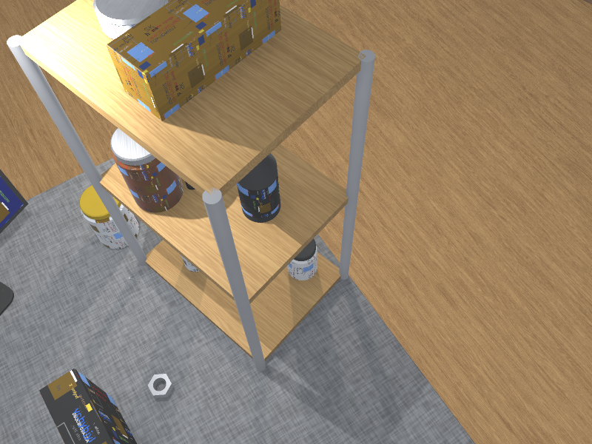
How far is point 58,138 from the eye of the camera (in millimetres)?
2535

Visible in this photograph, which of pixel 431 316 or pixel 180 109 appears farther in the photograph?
pixel 431 316

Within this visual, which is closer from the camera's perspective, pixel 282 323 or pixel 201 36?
pixel 201 36

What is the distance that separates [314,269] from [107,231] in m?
0.423

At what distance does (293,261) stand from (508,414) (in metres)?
1.203

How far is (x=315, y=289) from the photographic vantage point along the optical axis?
117.3cm

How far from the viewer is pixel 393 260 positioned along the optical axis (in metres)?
2.202

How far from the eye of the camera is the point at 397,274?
2.174 m

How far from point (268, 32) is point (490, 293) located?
1.695 m

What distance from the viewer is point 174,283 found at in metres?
1.188

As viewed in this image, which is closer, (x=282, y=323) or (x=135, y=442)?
(x=135, y=442)

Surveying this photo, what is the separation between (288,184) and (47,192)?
670 millimetres

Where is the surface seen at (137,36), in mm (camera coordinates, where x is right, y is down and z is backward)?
(-163, -190, -599)

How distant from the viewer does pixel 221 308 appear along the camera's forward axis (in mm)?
1158

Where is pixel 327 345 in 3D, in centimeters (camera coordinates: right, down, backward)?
(6.1, 24.0, -113.2)

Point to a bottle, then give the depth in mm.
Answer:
(260,192), 834 mm

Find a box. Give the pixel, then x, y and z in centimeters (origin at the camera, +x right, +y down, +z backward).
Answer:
(189, 48), at (-10.8, -17.7, -59.6)

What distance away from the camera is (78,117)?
259.0cm

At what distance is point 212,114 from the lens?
63.7cm
